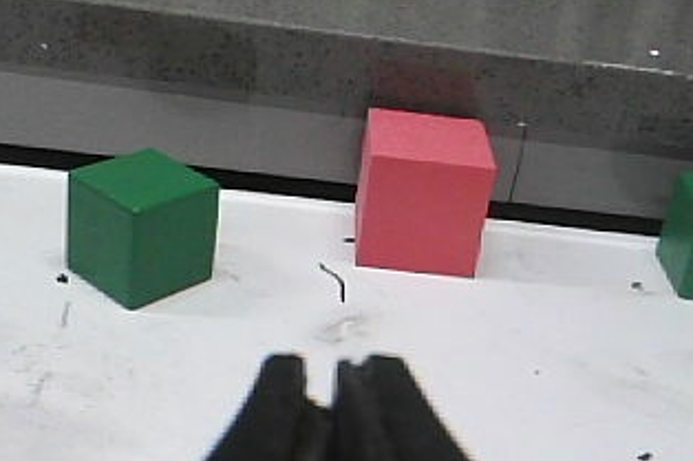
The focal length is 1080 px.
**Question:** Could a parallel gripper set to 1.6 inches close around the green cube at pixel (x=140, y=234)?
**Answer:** No.

